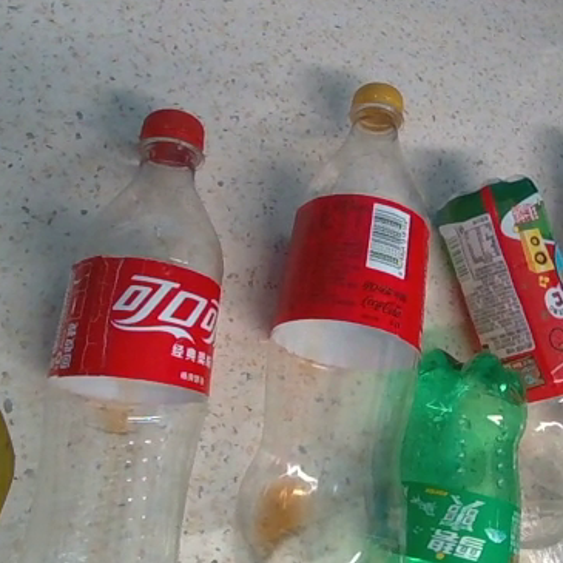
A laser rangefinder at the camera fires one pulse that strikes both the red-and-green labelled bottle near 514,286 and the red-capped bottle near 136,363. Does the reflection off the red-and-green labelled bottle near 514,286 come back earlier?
No.
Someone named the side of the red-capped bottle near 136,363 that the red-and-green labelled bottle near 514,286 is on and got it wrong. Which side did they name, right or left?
Left.
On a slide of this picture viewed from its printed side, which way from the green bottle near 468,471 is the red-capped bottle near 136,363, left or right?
Left.
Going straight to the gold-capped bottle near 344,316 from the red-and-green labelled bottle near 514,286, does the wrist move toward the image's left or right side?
Left.
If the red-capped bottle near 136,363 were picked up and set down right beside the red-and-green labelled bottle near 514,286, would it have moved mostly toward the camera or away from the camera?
Away from the camera.
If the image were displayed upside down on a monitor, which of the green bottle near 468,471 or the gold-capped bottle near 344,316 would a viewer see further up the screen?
The green bottle.
